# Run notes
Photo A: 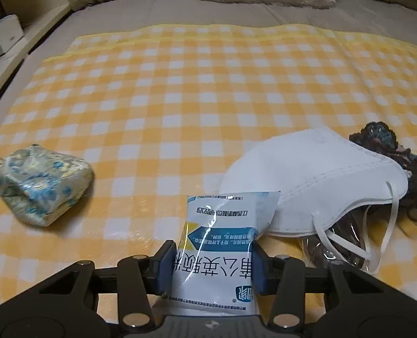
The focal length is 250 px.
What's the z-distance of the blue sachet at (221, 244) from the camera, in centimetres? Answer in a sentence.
Relative to the camera, the blue sachet at (221, 244) sits at a depth of 13.8 cm.
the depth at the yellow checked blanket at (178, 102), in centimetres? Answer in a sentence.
As far as I can tell, the yellow checked blanket at (178, 102) is 27.5 cm from the camera.
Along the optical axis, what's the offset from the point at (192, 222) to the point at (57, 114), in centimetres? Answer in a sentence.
From the viewpoint, the point at (57, 114) is farther than the point at (192, 222) by approximately 11.5 cm.
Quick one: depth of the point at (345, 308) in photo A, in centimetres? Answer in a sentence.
The image puts the point at (345, 308) in photo A at a depth of 5.8 cm.
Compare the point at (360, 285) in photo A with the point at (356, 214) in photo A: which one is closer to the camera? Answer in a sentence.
Comparing the point at (360, 285) in photo A and the point at (356, 214) in photo A, the smaller distance from the camera belongs to the point at (360, 285) in photo A.
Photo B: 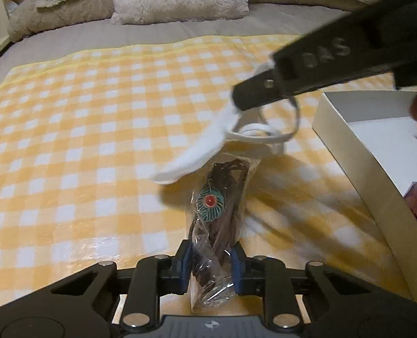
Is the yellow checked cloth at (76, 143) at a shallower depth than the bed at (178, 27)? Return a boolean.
true
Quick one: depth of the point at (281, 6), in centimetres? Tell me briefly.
The point at (281, 6) sits 70.6 cm from the camera.
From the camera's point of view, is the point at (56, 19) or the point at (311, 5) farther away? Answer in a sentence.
Ranking the point at (311, 5) and the point at (56, 19) by depth, the farther comes out as the point at (311, 5).
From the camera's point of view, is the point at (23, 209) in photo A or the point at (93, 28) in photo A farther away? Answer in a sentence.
Comparing the point at (93, 28) in photo A with the point at (23, 209) in photo A, the object at greater depth is the point at (93, 28) in photo A.
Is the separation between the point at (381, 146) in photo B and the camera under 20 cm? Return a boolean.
false
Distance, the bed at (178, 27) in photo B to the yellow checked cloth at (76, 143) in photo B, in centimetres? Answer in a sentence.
The distance from the bed at (178, 27) in photo B to the yellow checked cloth at (76, 143) in photo B is 40.8 cm.
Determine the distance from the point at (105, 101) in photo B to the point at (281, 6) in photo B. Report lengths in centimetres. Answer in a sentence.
In the real scene, the point at (105, 101) in photo B and the point at (281, 6) in photo B are separated by 71.4 cm, point to point.
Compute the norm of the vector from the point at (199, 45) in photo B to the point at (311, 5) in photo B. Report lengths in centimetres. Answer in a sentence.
The 3D distance between the point at (199, 45) in photo B and the point at (311, 5) in photo B comes to 63.7 cm.
